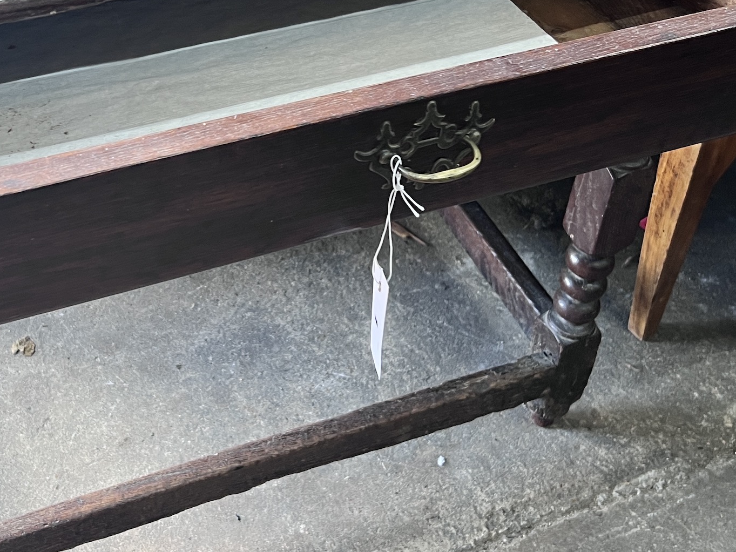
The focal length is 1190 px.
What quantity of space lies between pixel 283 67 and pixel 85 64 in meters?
0.18

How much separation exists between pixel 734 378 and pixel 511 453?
0.36 m

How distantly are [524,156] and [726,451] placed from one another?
2.61ft

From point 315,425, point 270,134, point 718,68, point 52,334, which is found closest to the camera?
point 270,134

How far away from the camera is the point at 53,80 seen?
104 centimetres

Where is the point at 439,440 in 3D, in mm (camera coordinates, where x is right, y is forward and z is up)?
(92, 1629, -215)

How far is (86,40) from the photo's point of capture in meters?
1.09

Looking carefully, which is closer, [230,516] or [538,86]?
[538,86]

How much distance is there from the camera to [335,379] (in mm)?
1688

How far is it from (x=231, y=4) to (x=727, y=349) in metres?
0.97

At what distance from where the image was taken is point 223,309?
1.77 meters

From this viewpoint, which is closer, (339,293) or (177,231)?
(177,231)

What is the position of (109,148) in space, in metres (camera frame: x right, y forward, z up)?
(-0.19, 0.84, 0.09)

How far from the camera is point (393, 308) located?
1.81 meters

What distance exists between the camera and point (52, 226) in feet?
2.72

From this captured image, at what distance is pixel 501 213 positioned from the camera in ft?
6.50

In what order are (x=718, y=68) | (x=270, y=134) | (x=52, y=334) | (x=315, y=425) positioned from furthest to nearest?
(x=52, y=334), (x=315, y=425), (x=718, y=68), (x=270, y=134)

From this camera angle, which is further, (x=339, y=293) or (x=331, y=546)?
(x=339, y=293)

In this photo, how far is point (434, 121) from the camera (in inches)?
36.6

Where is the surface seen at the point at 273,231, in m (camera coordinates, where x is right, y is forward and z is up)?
(-0.08, 0.94, 0.04)

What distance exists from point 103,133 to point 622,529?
89 cm

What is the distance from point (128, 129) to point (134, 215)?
0.49 feet

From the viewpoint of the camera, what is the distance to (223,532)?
4.89ft
